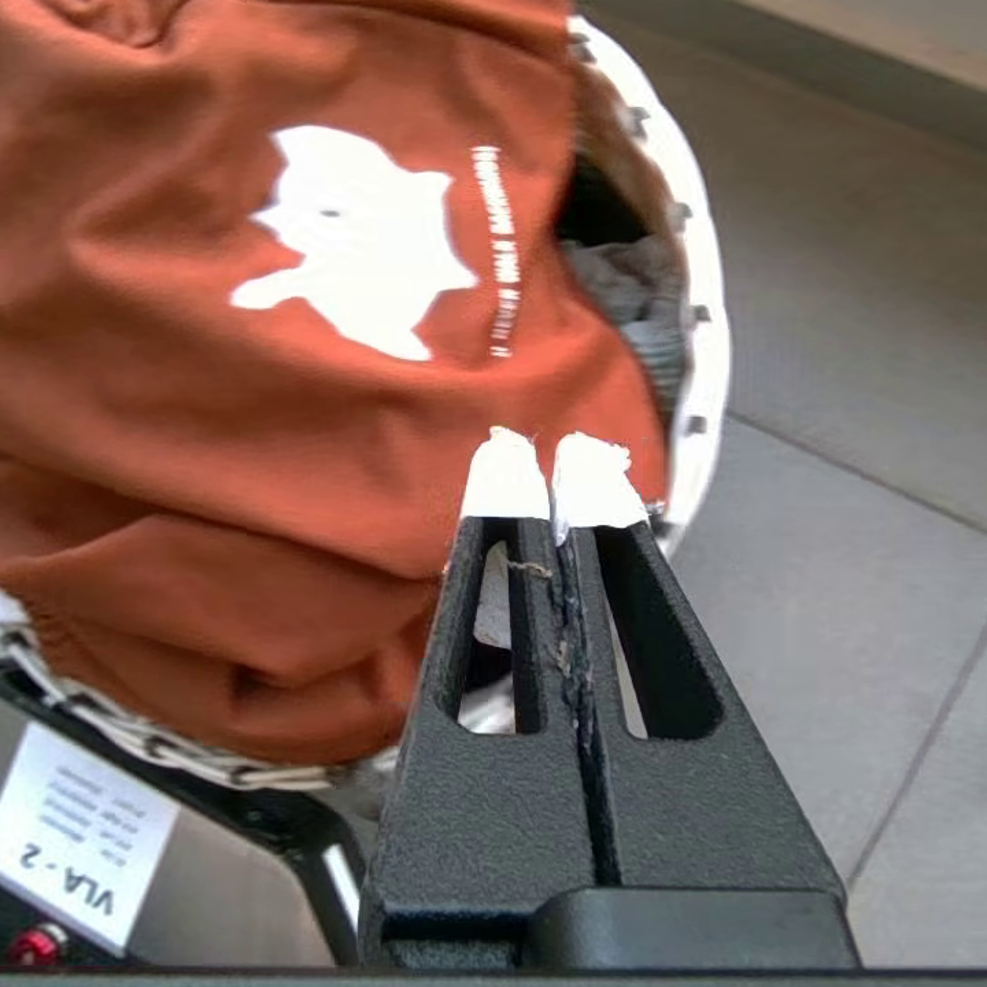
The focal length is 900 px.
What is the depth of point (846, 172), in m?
0.645
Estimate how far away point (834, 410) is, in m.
0.645
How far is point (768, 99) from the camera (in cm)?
65.6
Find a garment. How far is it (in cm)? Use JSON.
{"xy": [158, 221], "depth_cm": 25.7}
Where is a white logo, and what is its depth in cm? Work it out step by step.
Pixel: (359, 210)
Endpoints: (263, 210), (476, 279)
Apparent span = √((476 − 263)² + (279 − 210)²) = 224 px
Real span ≈ 6.9 cm
Depth = focal length × real span ÷ apparent span = 900 × 6.9 ÷ 224 = 27.7 cm
